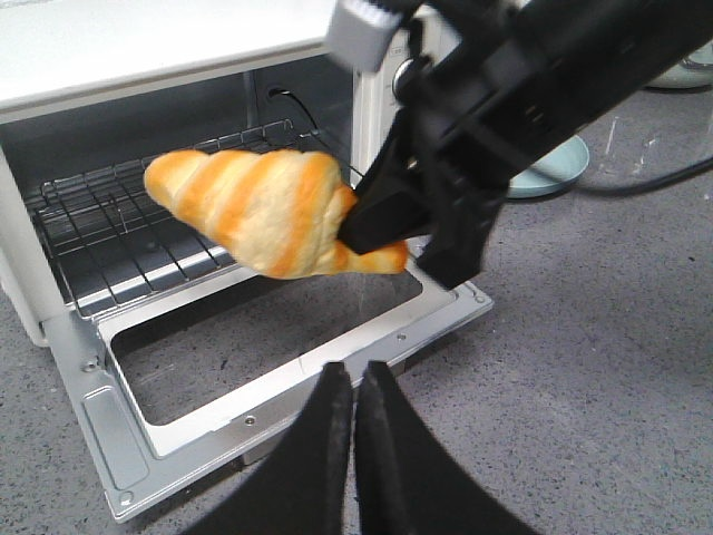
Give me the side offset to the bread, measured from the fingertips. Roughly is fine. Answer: Left: 4 cm
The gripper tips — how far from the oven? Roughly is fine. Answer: ~32 cm
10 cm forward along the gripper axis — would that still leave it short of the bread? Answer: Yes
